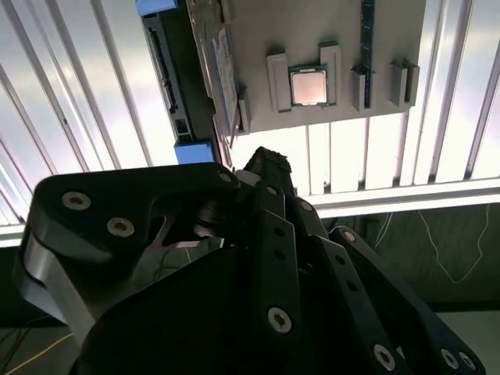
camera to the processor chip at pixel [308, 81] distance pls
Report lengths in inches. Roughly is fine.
Around 11 inches
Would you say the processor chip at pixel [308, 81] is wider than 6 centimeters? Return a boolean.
False
